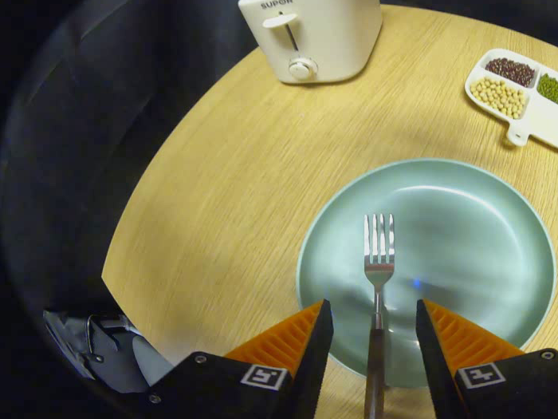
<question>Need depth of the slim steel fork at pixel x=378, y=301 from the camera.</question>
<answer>about 194 millimetres</answer>
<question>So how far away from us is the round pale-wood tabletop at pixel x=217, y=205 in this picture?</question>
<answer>about 322 millimetres</answer>
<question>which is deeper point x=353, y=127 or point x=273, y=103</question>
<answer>point x=273, y=103</answer>
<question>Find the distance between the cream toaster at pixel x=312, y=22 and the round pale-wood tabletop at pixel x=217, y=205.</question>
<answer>about 260 millimetres</answer>
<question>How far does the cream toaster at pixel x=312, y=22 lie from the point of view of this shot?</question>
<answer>about 207 millimetres</answer>
